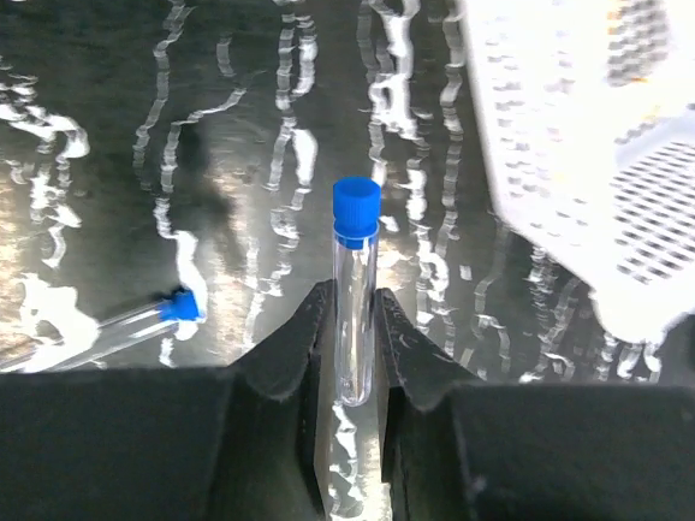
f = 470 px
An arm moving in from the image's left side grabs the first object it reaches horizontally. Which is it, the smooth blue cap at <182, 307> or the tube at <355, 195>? the smooth blue cap
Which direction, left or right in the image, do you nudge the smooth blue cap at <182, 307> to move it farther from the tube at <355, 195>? left
